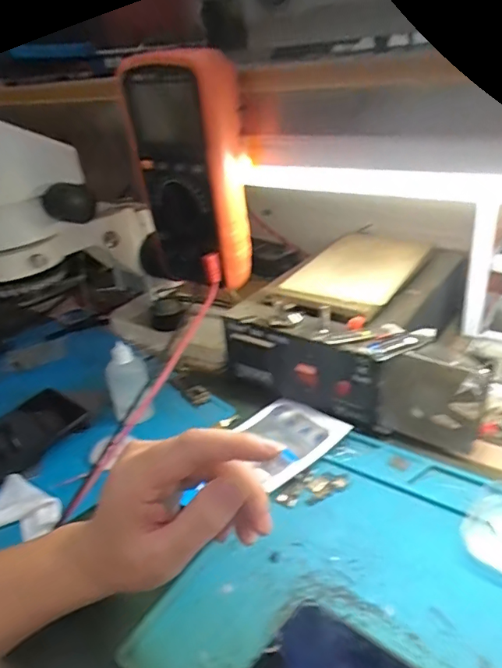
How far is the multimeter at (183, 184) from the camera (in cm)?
39.4
